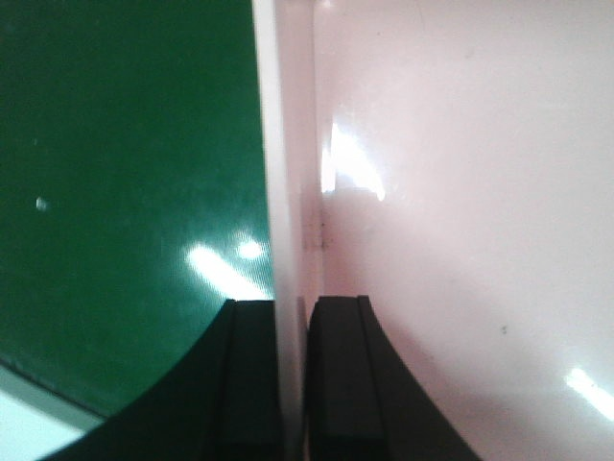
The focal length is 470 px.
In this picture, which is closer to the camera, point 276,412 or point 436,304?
point 276,412

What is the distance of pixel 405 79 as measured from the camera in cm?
21.1

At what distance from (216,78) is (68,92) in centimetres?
10.9

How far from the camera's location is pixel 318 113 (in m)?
0.199

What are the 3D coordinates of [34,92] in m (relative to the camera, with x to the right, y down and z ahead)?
(-0.184, -0.082, 0.336)

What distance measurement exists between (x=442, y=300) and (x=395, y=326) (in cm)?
2.4

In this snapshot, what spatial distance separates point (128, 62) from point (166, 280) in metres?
0.147

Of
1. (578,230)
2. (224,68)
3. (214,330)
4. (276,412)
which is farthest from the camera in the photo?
(224,68)

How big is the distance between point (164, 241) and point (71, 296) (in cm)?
7.3

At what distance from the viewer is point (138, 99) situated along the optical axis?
0.315 meters

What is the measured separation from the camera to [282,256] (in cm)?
11.2

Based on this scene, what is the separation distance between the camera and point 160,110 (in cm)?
31.3

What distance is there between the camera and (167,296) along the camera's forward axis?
325mm

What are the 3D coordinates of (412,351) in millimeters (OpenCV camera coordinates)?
(49, 61, 205)

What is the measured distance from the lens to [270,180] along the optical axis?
129mm

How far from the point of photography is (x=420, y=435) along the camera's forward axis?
2.62 inches

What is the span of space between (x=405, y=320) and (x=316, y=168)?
7.8 cm

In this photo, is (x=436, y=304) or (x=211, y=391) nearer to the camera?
(x=211, y=391)

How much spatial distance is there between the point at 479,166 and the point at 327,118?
7.0 cm

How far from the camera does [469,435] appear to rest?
0.195 meters

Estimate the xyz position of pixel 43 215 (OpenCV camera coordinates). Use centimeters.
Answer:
(-18.3, 0.4, 34.6)

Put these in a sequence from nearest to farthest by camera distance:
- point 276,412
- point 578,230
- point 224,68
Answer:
point 276,412 → point 578,230 → point 224,68

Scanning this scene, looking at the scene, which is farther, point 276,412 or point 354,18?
point 354,18
